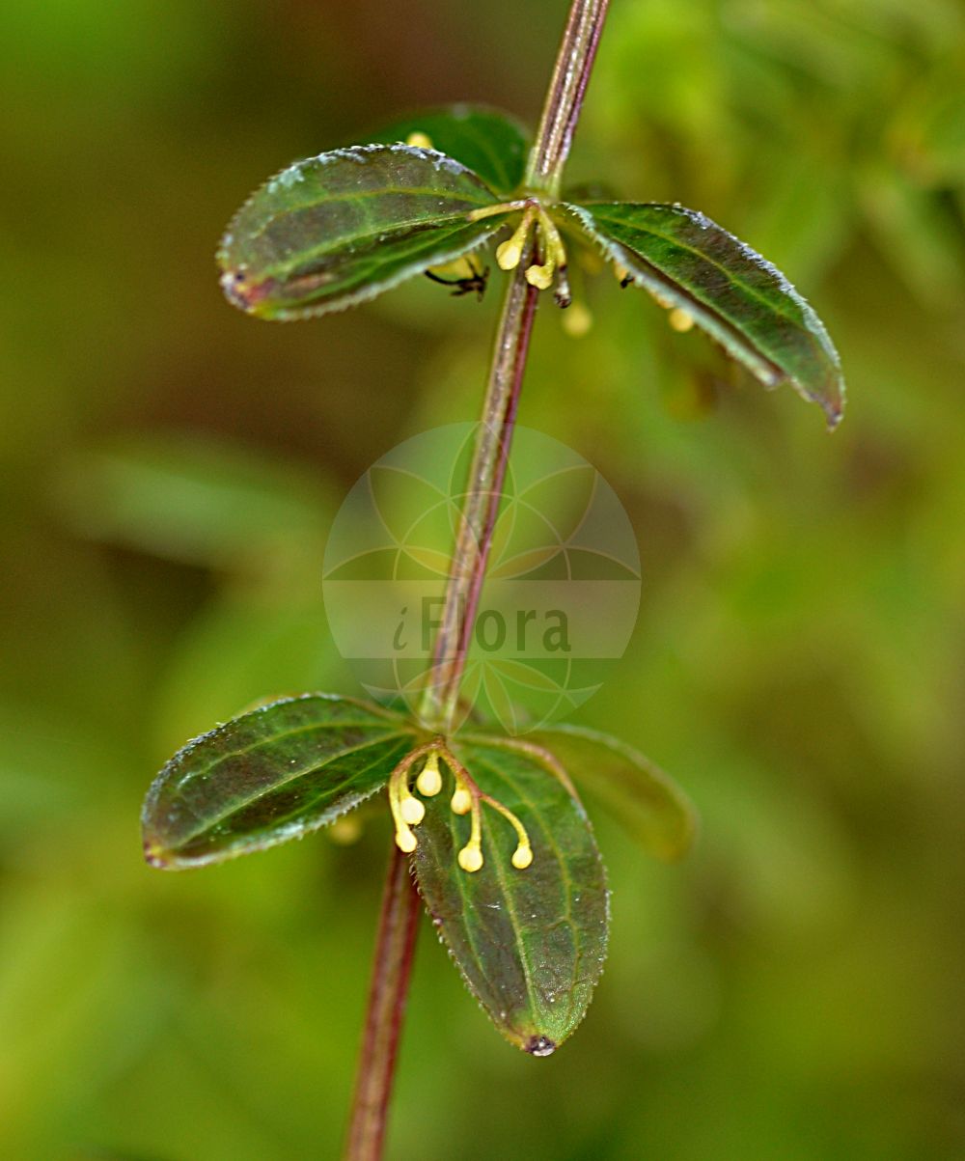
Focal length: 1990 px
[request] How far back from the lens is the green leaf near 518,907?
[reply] 10.0 cm
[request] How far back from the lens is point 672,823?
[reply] 11.4 cm
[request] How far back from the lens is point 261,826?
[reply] 9.9 cm
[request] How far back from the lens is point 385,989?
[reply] 10.6 cm
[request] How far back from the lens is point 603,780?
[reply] 11.3 cm
